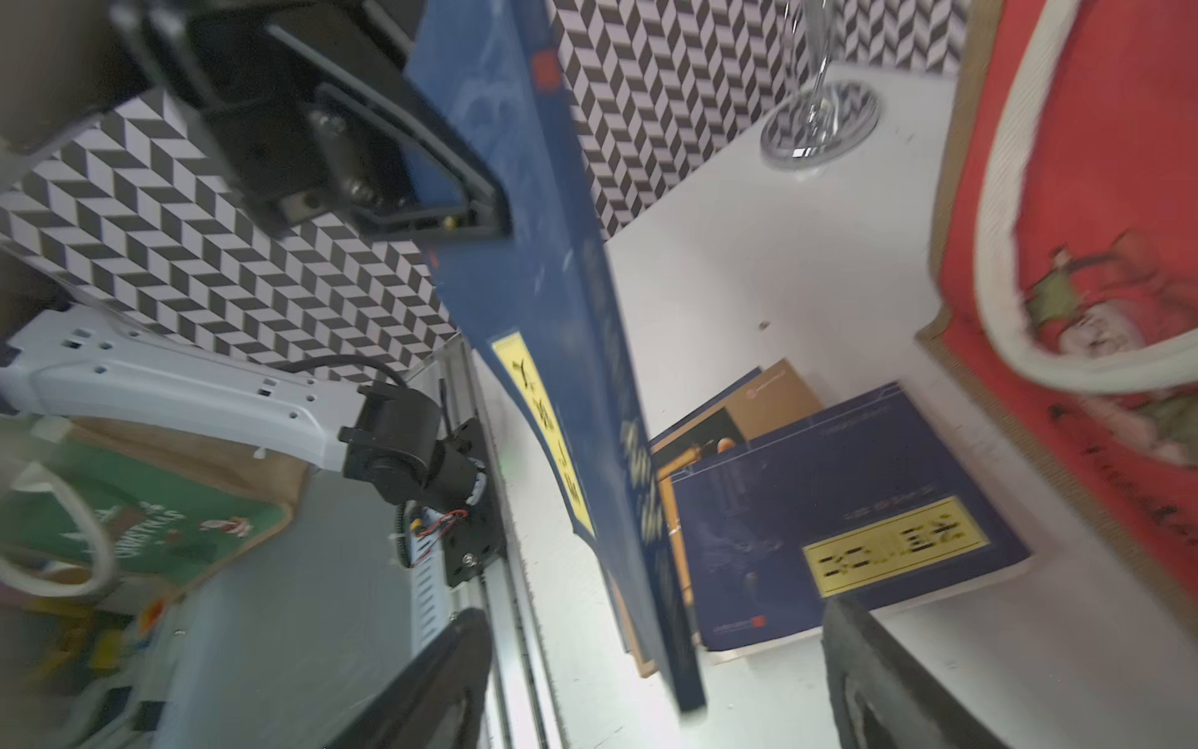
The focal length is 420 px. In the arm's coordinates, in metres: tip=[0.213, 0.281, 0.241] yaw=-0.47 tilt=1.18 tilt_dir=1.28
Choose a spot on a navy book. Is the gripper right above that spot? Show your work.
Navy book: pixel (842, 505)
Spot straight below the gripper: (771, 708)
Offset right in the picture ≈ 0.071 m
Offset up in the picture ≈ 0.093 m
Picture right, in the arm's axes = (cos(yaw), sin(yaw)) = (cos(-0.47), sin(-0.47)) = (0.892, -0.453)
Picture up, in the arm's axes = (-sin(yaw), cos(yaw)) = (0.453, 0.892)
Move = offset right × picture right + offset up × picture up = 0.071 × (0.892, -0.453) + 0.093 × (0.453, 0.892) = (0.105, 0.051) m
Target = tip + move = (0.213, 0.281) + (0.105, 0.051) = (0.318, 0.332) m
Length of the move = √(0.105² + 0.051²) = 0.117 m
Lined up (within 0.02 m)? 0.117 ≥ 0.02, so no
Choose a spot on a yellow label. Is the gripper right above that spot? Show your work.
Yellow label: pixel (930, 534)
Spot straight below the gripper: (771, 708)
Offset right in the picture ≈ 0.109 m
Offset up in the picture ≈ 0.069 m
Picture right, in the arm's axes = (cos(yaw), sin(yaw)) = (cos(-0.47), sin(-0.47)) = (0.892, -0.453)
Picture up, in the arm's axes = (-sin(yaw), cos(yaw)) = (0.453, 0.892)
Move = offset right × picture right + offset up × picture up = 0.109 × (0.892, -0.453) + 0.069 × (0.453, 0.892) = (0.128, 0.012) m
Target = tip + move = (0.213, 0.281) + (0.128, 0.012) = (0.341, 0.293) m
Length of the move = √(0.128² + 0.012²) = 0.129 m
Lined up (within 0.02 m)? 0.129 ≥ 0.02, so no
